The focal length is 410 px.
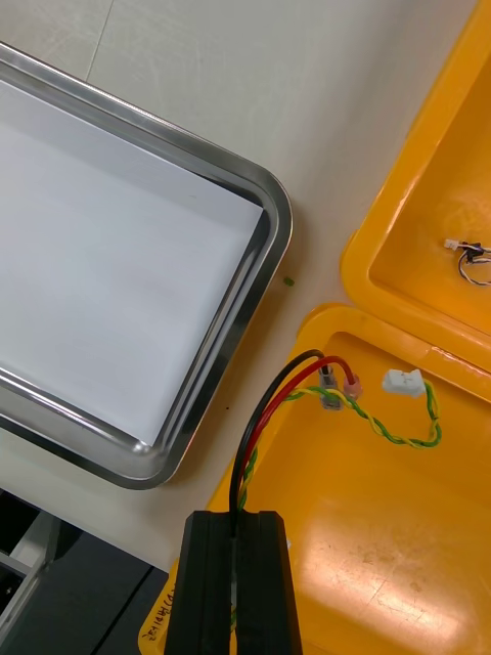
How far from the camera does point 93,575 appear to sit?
0.593 m

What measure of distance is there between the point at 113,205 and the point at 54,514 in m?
0.280

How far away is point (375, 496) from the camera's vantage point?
0.321 meters

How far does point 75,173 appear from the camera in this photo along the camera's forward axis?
295mm

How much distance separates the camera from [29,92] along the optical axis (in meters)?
0.286

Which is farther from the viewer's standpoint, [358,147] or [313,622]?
[313,622]

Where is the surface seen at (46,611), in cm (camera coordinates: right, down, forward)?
(-29.2, 43.6, 61.2)

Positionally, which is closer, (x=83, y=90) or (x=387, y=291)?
(x=387, y=291)

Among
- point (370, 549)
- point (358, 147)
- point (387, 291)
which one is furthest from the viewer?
point (370, 549)

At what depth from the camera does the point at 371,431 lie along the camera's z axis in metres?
0.311

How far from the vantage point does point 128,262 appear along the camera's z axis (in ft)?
0.998

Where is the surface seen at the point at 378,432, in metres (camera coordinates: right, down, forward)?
(0.108, 0.080, 0.307)

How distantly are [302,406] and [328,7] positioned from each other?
275 mm

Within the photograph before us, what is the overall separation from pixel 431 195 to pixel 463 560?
287 millimetres

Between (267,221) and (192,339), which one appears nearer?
(267,221)

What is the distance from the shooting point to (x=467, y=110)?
0.853ft

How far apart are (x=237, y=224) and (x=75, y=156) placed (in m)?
0.130

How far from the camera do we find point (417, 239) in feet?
0.917

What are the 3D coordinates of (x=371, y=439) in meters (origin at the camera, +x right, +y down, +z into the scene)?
(0.105, 0.087, 0.312)

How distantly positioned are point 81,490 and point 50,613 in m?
0.416

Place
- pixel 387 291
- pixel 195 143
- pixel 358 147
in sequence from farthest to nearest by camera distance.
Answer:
pixel 358 147
pixel 195 143
pixel 387 291

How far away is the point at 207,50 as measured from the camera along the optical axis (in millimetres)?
272

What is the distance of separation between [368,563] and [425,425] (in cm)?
13.0
